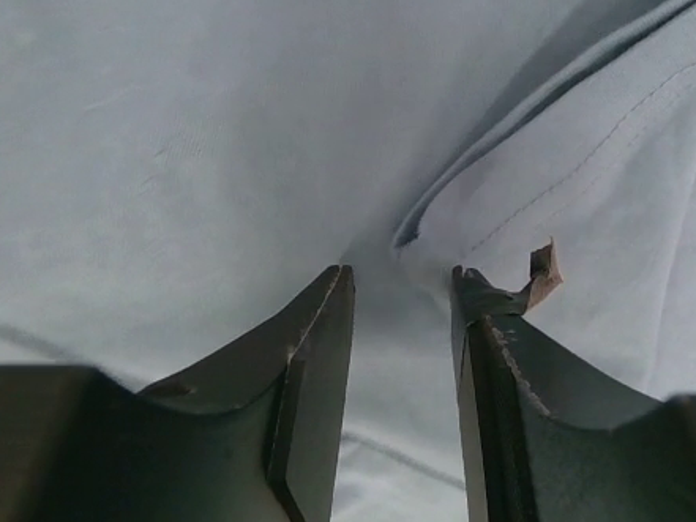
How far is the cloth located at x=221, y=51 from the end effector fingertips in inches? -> 2.6 inches from the fingertips.
